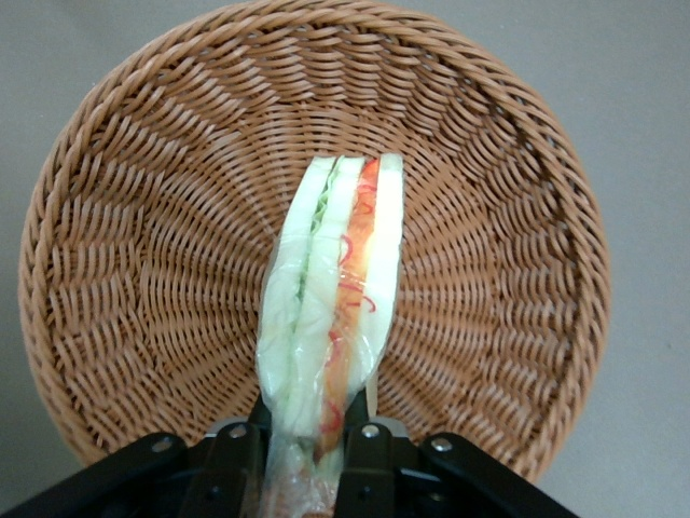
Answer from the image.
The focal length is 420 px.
Is the surface at (322, 209) nearer than 70 mm to the camera or not? Yes or no? -> no
What depth would a depth sensor at the camera report for the surface at (233, 397)? In millimeters, please. No need to be exact. -> Somewhere near 254 mm.
In this picture, how far from the camera is the surface at (483, 72)? In millimeters, please. No need to be exact. -> The camera is 194 mm from the surface at (483, 72).
depth of the surface at (353, 367)
In millimeters, please. No need to be exact. -> 141 mm or so.
Let me know the depth of the surface at (124, 460). In millimeters, please. No need to be exact. -> It's 104 mm away.
What is the distance between the camera and the surface at (175, 369)? In millimeters, please. No need to be exact. -> Its depth is about 252 mm.
What's the z-distance of the surface at (662, 118) from the camera? In millimeters, please. No need to be exact. -> That's 253 mm.
